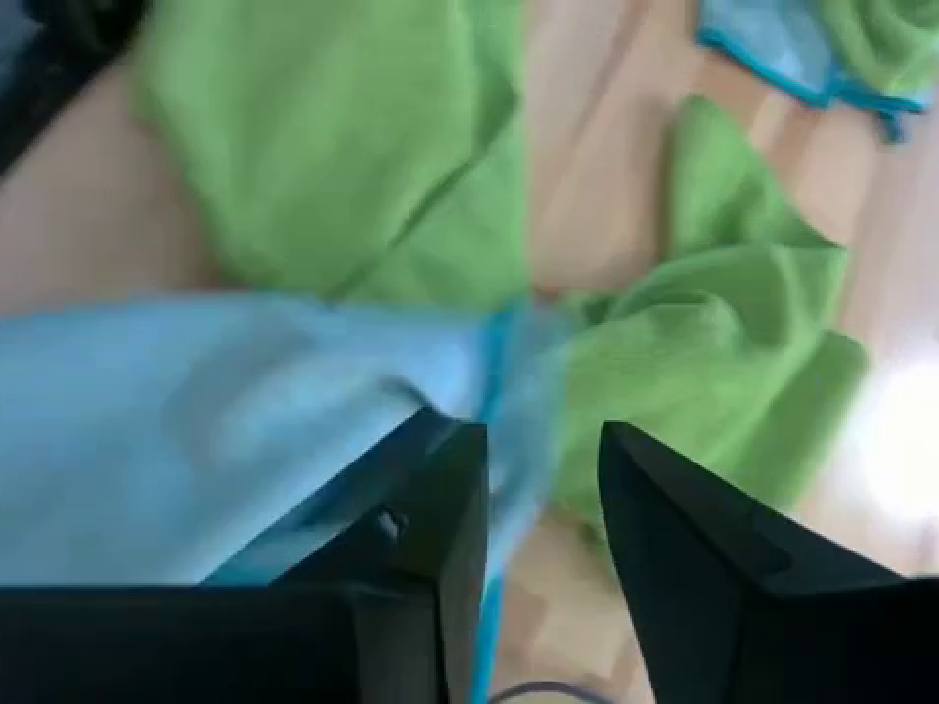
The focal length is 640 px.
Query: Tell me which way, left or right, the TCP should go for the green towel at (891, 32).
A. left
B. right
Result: B. right
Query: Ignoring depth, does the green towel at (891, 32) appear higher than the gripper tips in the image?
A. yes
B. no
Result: A. yes
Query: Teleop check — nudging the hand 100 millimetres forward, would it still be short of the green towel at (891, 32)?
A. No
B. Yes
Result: B. Yes
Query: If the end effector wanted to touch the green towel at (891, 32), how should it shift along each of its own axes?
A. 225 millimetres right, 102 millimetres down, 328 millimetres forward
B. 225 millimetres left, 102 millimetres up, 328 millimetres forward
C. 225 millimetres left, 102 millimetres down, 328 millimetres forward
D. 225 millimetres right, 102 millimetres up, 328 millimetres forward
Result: D. 225 millimetres right, 102 millimetres up, 328 millimetres forward
